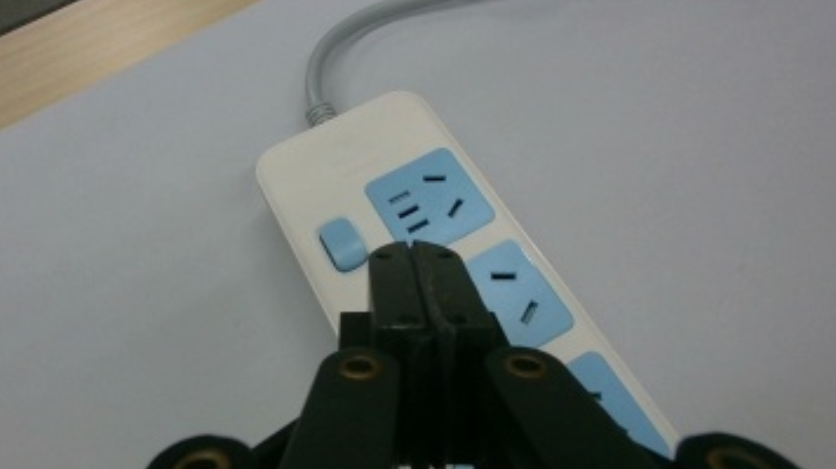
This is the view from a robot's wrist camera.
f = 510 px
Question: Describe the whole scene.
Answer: A white power strip with blue socket panels and a blue switch lies diagonally on a pale grey surface, with a grey cable leading from its far end. A black gripper with its jaws together reaches in from the bottom and covers part of the strip. A wood-toned surface shows in the top left corner.

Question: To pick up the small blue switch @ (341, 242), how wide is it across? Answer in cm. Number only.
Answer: 1.2

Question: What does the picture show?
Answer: A black gripper is positioned over a white power strip with blue socket panels on a pale surface.

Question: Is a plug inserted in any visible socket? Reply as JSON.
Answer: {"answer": "no"}

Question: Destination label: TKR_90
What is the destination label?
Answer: TKR_90

